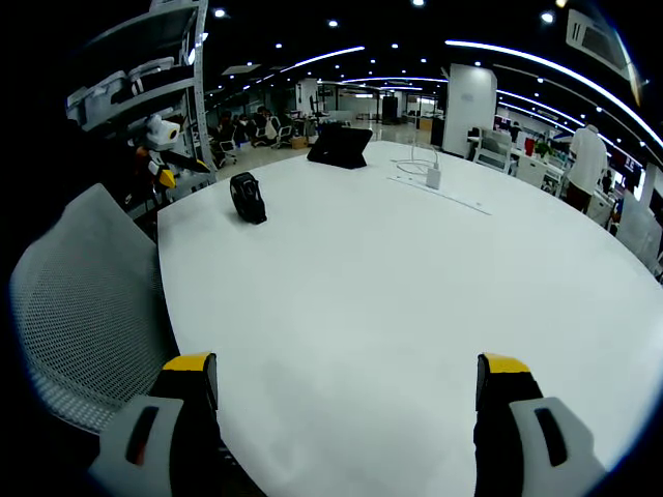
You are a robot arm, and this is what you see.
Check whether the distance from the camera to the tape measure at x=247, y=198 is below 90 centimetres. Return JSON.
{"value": true}

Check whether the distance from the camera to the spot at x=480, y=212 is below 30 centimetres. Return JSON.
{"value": false}

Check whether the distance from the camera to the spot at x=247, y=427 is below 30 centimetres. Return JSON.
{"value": true}

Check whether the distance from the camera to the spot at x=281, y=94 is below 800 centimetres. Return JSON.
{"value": true}

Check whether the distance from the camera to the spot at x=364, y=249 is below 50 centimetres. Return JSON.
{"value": true}

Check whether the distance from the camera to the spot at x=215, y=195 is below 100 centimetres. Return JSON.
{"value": true}

